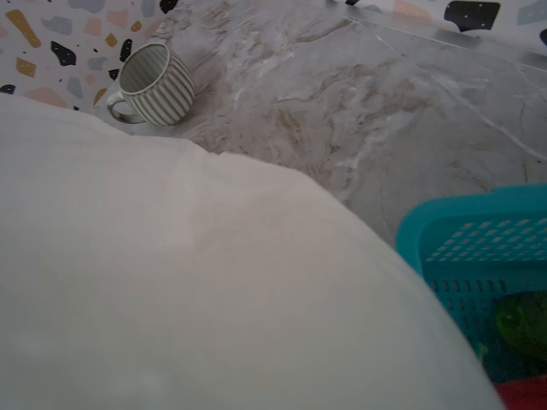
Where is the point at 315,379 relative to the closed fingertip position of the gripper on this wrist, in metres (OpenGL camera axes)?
(0.028, -0.023, -0.010)

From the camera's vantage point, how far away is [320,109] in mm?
322

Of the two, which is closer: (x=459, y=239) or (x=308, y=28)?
(x=459, y=239)

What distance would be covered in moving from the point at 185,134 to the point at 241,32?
0.653 ft

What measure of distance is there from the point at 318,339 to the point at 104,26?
61.7 centimetres

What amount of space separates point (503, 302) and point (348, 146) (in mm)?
197

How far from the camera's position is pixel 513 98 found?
0.925 feet

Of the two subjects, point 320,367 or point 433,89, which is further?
point 433,89

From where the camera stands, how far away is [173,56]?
0.306m

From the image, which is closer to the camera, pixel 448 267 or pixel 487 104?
pixel 448 267

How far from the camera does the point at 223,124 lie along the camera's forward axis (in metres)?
0.346

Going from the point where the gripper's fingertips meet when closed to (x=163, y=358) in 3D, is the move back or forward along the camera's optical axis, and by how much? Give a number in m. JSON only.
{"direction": "back", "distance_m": 0.025}

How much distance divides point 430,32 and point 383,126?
0.514 feet

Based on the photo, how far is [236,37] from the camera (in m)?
0.393

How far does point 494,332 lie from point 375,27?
37.1 cm

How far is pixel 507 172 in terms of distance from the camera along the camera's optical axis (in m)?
0.261

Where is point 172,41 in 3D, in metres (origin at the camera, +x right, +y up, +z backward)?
(-0.195, 0.295, -0.423)

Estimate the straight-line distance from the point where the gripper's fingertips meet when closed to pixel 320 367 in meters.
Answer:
0.039

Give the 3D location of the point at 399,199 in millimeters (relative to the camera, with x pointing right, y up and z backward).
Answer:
(140, 6, -271)

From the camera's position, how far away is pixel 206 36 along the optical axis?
1.336 feet

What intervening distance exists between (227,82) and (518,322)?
41.7 centimetres

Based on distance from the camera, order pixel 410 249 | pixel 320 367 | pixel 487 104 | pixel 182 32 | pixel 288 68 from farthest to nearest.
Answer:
1. pixel 182 32
2. pixel 288 68
3. pixel 487 104
4. pixel 410 249
5. pixel 320 367

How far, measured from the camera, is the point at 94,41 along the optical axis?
1.385ft

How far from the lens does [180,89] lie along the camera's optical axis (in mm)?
317

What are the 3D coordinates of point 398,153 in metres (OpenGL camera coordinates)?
(0.147, 0.057, -0.286)

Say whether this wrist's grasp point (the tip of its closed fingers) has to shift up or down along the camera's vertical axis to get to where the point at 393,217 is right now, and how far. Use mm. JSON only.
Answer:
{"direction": "up", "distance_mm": 37}

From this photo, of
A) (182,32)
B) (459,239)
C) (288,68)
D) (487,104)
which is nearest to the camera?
(459,239)
